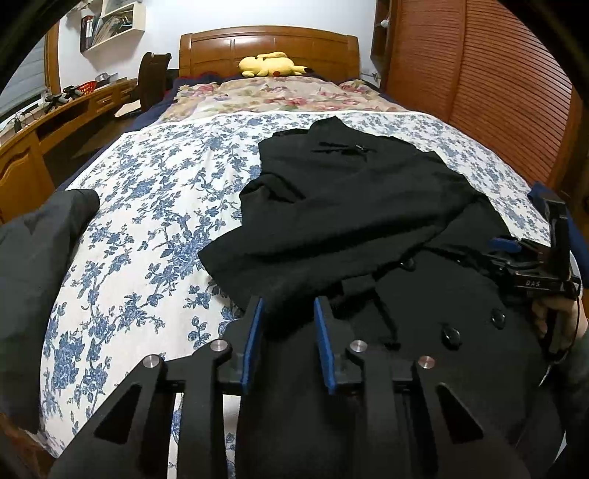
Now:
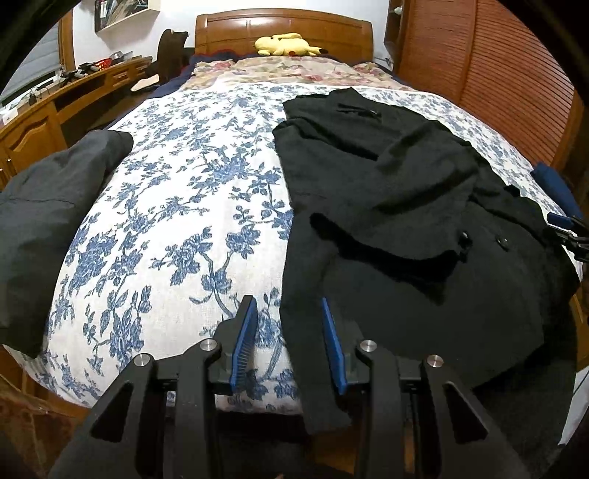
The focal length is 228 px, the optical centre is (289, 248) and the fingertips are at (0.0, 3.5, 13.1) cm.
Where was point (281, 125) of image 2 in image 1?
[249, 186]
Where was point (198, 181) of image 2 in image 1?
[157, 270]
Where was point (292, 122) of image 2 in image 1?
[261, 182]
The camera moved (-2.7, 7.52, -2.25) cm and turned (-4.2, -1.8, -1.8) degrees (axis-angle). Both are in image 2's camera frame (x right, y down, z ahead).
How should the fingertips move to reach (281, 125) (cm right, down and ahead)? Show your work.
In image 1: (249, 186)
Lens distortion: too large to triangulate
Depth by eye: about 28.8 cm
Right of the camera: about -1.2 cm
Down from the camera: about -17.4 cm
From the fingertips = (right, down, depth) - fingertips = (-1.2, -17.4, 28.8) - (0.0, 3.5, 13.1) = (-1.2, -20.9, 15.7) cm
Between the fingers? no
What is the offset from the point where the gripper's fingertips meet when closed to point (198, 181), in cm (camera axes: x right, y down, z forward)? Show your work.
In image 1: (157, 270)
Lens distortion: too large to triangulate
Depth by eye: about 22.3 cm
Right of the camera: about -9.7 cm
Down from the camera: about -7.2 cm
From the fingertips = (right, down, depth) - fingertips = (-9.7, -7.2, 22.3) - (0.0, 3.5, 13.1) = (-9.7, -10.7, 9.2) cm
Between the fingers? no
